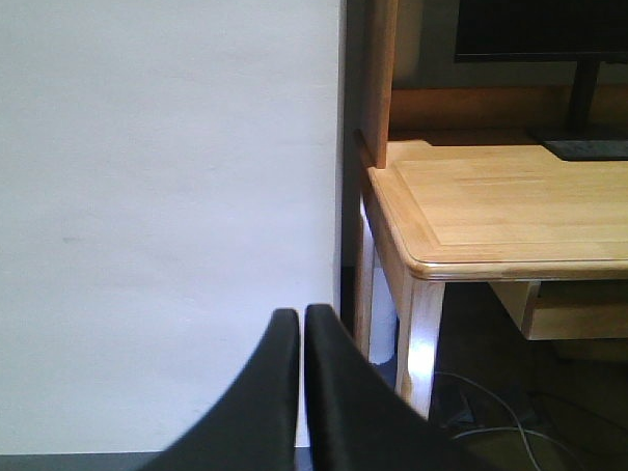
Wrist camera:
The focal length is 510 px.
**Question:** depth of the surface at <511, 255>
I need it in metres.
**Answer:** It's about 0.591 m away.

**Question:** depth of the surface at <325, 435>
I need it in metres.
**Answer:** It's about 0.078 m away.

**Question:** depth of the surface at <433, 219>
I need it in metres.
**Answer:** It's about 0.661 m away.

**Question:** depth of the surface at <478, 397>
I need it in metres.
**Answer:** It's about 1.377 m away.

**Question:** depth of the surface at <84, 276>
I need it in metres.
**Answer:** It's about 0.893 m away.

**Question:** depth of the surface at <407, 456>
I need it in metres.
**Answer:** It's about 0.065 m away.

